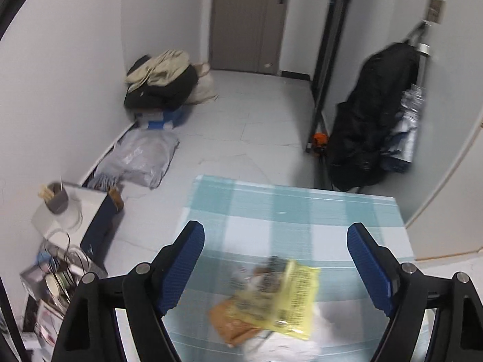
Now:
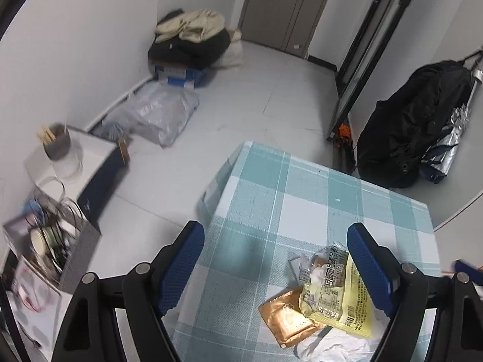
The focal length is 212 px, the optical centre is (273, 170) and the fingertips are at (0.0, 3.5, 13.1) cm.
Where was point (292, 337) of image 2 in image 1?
[237, 337]
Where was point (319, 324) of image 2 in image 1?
[258, 327]
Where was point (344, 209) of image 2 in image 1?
[289, 221]
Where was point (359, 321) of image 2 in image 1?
[293, 324]
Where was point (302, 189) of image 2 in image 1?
[247, 209]
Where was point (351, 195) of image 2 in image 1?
[299, 205]
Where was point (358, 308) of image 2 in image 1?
[291, 311]
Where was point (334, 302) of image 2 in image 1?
[265, 306]
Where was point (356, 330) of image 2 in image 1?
[288, 332]
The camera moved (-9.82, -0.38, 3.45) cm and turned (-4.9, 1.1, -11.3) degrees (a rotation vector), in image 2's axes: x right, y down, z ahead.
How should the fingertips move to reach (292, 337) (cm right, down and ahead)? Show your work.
Same point in image 1: (237, 337)
Lens distortion: too large to triangulate
Depth by eye ≈ 16.0 cm
Right of the camera ≈ 1.9 cm
Down from the camera ≈ 16.4 cm
Offset = (right, down, depth) - fingertips = (1.9, 16.4, 16.0) - (0.0, 3.5, 13.1) = (1.9, 12.9, 2.9) cm
Between the fingers? no
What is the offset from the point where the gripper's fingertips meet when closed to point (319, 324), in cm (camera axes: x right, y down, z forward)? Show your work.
Same point in image 1: (258, 327)
Lens distortion: too large to triangulate
Depth by eye ≈ 17.0 cm
Right of the camera ≈ 4.6 cm
Down from the camera ≈ 15.7 cm
Offset = (right, down, depth) - fingertips = (4.6, 15.7, 17.0) - (0.0, 3.5, 13.1) = (4.6, 12.2, 3.9) cm
Between the fingers? no
